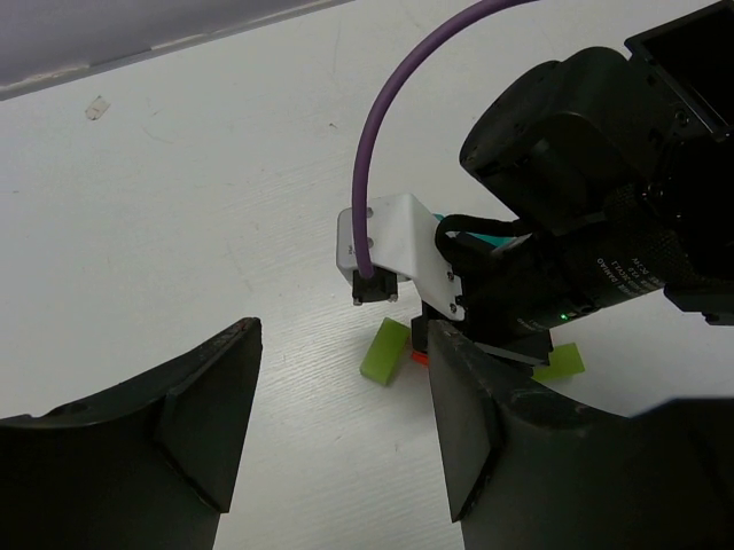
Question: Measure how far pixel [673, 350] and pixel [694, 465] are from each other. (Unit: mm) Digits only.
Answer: 441

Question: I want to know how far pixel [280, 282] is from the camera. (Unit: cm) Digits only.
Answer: 42.1

